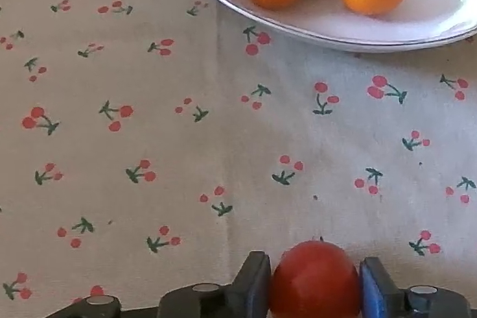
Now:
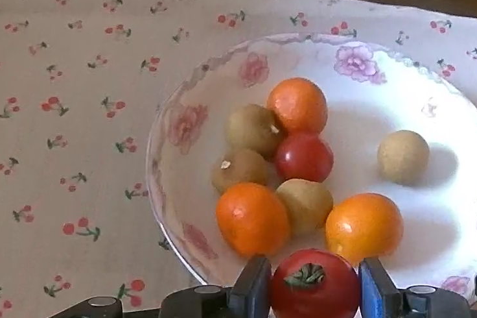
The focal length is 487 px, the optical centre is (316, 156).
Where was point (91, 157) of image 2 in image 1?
out of view
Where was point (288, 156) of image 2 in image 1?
out of view
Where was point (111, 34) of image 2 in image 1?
out of view
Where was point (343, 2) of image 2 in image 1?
out of view
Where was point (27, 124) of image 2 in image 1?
out of view
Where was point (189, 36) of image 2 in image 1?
out of view
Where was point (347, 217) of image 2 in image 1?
out of view
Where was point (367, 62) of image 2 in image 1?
out of view
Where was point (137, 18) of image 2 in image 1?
out of view
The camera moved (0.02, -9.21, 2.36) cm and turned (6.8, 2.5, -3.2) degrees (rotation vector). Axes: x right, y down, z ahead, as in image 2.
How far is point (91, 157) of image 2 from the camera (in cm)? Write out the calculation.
In image 1: out of view, so can't triangulate
Depth ≈ 24.2 cm
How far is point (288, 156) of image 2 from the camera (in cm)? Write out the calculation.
In image 1: out of view, so can't triangulate
Depth ≈ 23.4 cm
